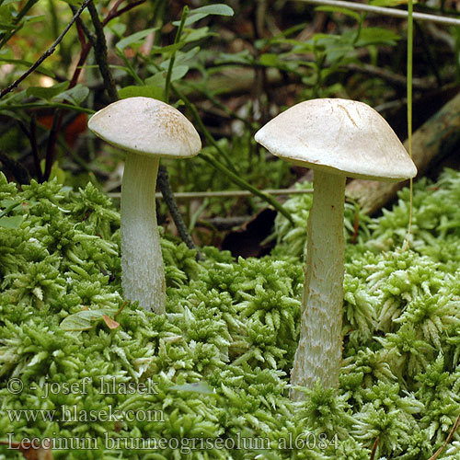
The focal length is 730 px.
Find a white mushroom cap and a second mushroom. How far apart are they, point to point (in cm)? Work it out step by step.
White mushroom cap: pixel (338, 141), depth ≈ 21.6 cm
Second mushroom: pixel (329, 162), depth ≈ 21.2 cm
Gap in the image plane ≈ 0.7 cm
Depth gap = 21.6 - 21.2 = 0.4 cm
Distance = √(gap in the image plane² + depth gap²) = √(0.7² + 0.4²) = 0.8 cm
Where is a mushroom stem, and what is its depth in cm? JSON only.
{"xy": [322, 288], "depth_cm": 24.4}
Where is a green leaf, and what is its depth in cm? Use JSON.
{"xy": [206, 13], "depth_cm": 25.8}
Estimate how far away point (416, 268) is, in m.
0.283
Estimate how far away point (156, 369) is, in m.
0.235
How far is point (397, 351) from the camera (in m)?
0.261
